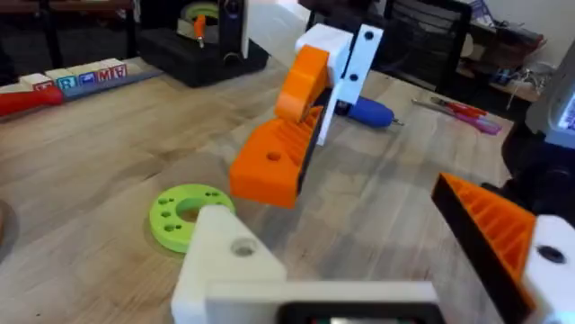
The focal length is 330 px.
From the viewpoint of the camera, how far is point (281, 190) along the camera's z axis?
0.605 ft

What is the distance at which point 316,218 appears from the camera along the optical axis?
40.4 cm

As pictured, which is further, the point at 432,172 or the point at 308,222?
the point at 432,172

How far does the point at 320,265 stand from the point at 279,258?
0.044 meters

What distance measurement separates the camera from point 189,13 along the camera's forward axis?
2.257ft

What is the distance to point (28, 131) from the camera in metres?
0.430

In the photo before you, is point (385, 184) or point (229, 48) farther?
point (385, 184)

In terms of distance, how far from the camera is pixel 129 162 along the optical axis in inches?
16.53

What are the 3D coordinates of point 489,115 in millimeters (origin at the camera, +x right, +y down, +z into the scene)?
(509, -124, 814)

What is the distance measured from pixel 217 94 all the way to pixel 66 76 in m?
0.242

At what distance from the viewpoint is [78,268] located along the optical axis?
0.293m

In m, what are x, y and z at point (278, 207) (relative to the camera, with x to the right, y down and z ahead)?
(-0.009, 0.052, 0.407)

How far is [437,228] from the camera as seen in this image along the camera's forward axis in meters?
0.435

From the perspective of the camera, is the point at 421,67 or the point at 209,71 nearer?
the point at 209,71

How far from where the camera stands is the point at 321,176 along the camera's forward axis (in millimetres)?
476

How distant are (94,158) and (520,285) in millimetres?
444

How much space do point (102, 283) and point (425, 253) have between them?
0.345m
